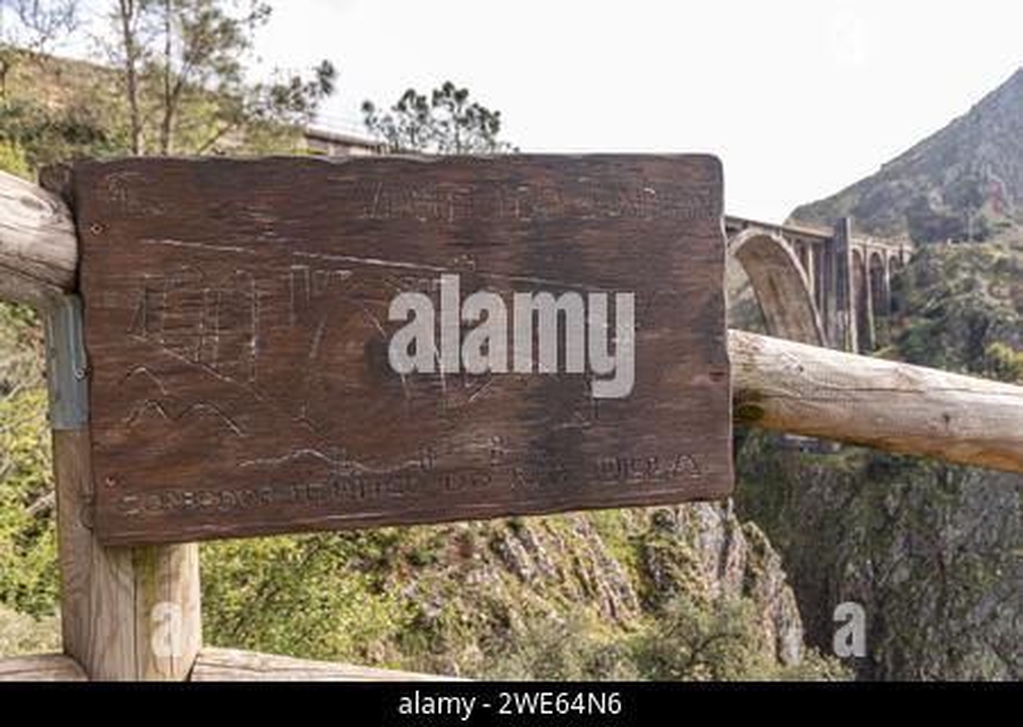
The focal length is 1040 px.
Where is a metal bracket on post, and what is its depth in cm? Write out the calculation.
Location: (67, 364)
Endpoints: (62, 296), (69, 428)
Size in pixels = sqrt((69 - 62)**2 + (428 - 296)**2) = 132 px
Actual size ~ 12.5 cm
Distance from the camera = focal length * actual size / size in pixels = 1040 * 12.5 / 132 = 98.5 cm
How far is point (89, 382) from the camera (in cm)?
96.3
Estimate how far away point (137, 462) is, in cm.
96.9
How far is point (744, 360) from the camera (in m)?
1.176
